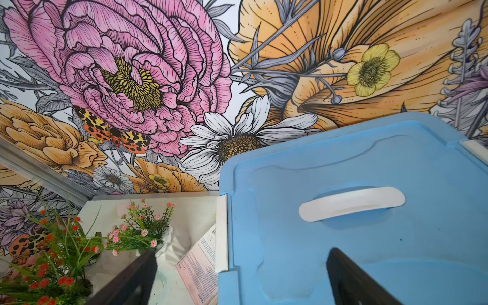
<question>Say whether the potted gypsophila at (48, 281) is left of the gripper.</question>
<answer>Yes</answer>
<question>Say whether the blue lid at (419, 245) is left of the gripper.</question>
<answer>No</answer>
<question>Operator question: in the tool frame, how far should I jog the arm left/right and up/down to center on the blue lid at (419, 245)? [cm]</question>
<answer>Move 17.0 cm right and 5.2 cm down.</answer>
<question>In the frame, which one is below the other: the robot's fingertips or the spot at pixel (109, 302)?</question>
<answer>The spot at pixel (109, 302) appears below the robot's fingertips in the frame.</answer>
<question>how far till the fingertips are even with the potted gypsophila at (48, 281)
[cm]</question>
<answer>It's 10.4 cm.</answer>
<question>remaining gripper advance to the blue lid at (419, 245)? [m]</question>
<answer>The blue lid at (419, 245) is 0.050 m ahead.</answer>
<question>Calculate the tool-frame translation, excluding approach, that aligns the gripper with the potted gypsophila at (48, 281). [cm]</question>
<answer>Shift 32.0 cm left and 20.8 cm down.</answer>
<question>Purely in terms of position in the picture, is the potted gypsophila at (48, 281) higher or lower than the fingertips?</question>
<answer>The potted gypsophila at (48, 281) is lower in the picture.</answer>
